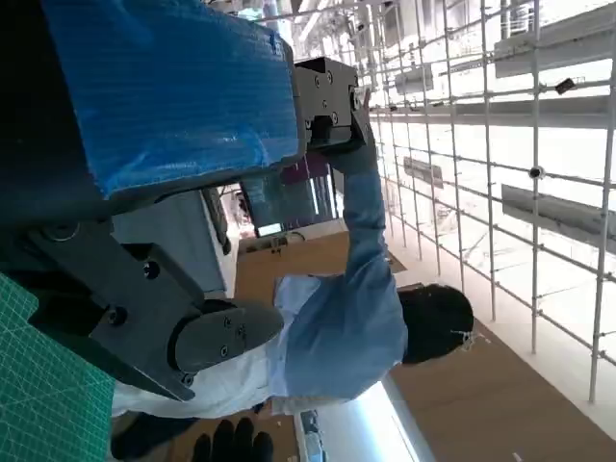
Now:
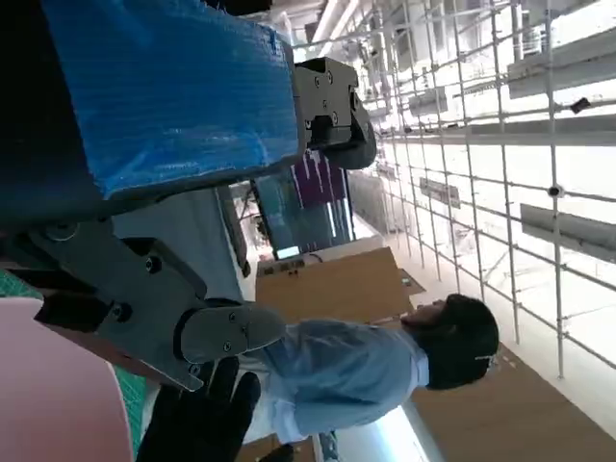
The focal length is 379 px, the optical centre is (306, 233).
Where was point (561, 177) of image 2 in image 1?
[542, 159]
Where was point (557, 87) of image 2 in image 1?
[543, 67]
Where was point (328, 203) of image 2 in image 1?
[311, 180]
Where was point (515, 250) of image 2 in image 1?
[495, 230]
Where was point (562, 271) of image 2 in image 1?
[539, 252]
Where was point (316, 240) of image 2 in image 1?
[298, 217]
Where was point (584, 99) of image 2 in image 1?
[569, 80]
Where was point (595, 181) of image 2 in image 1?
[575, 163]
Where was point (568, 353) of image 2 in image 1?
[541, 330]
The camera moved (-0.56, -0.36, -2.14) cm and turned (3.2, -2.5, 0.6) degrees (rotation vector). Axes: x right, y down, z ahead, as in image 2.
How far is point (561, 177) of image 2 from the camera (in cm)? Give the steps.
Match in image 1: (542, 159)
Lens distortion: small
Corrected for the turn = (542, 159) rotated by (-3.2, 2.5, -0.6) degrees = (562, 176)
Disparity in x = 562 − 561 = 1 px, too small to triangulate
Depth ≈ 243.5 cm
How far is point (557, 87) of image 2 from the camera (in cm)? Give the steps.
Match in image 1: (543, 67)
Lens distortion: small
Corrected for the turn = (543, 67) rotated by (-3.2, 2.5, -0.6) degrees = (559, 85)
Disparity in x = 559 − 557 = 2 px, too small to triangulate
Depth ≈ 227.0 cm
